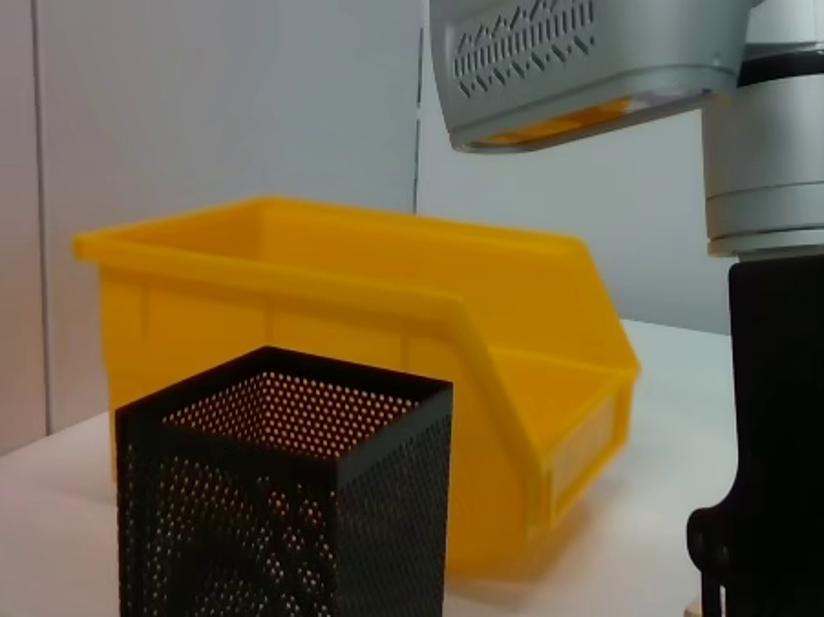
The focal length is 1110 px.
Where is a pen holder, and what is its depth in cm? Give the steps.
Pixel: (278, 544)
Endpoints: (117, 519), (446, 519)
Size in the image = 446 - 117 = 329 px
True size ≈ 9.6 cm
Distance from the camera = focal length × true size / size in the image = 1110 × 9.6 / 329 = 32.4 cm
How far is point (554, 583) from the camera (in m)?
0.45
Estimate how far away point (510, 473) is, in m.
0.42
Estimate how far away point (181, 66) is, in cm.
63.4
